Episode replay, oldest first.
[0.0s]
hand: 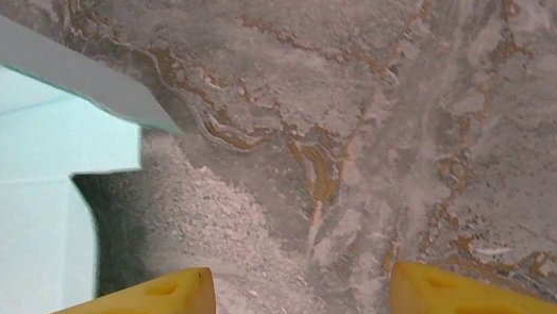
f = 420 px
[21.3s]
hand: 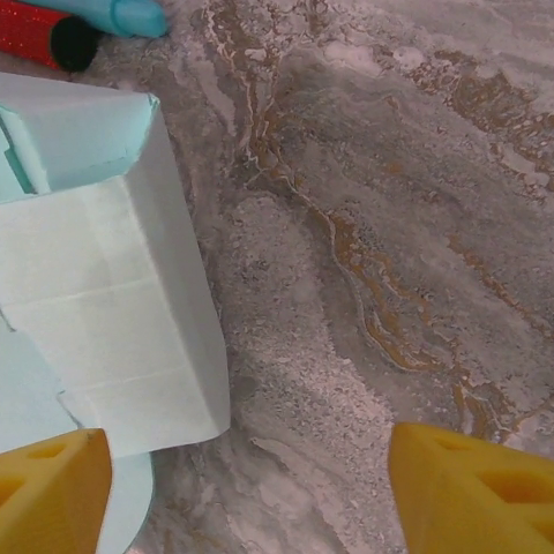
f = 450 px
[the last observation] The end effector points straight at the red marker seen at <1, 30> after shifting 7.6 in to the left and 3.9 in up.
